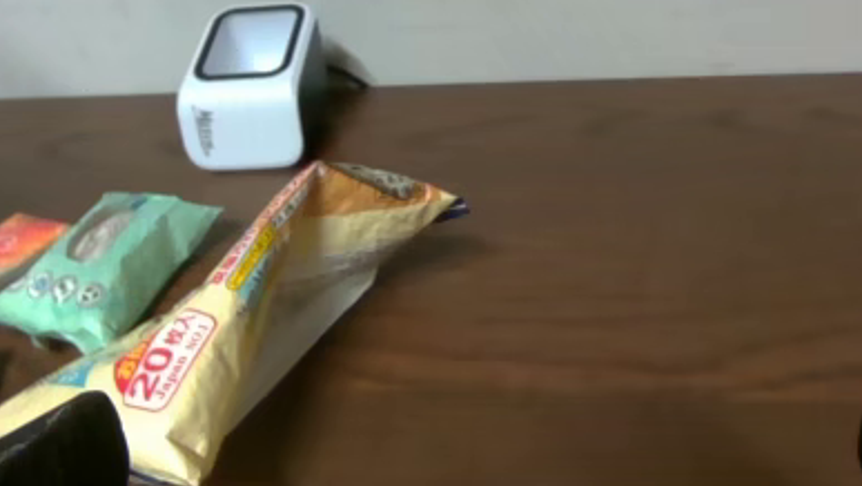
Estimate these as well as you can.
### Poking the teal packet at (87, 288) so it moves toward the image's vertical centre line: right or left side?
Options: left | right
left

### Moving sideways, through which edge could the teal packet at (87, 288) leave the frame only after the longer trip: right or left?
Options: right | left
right

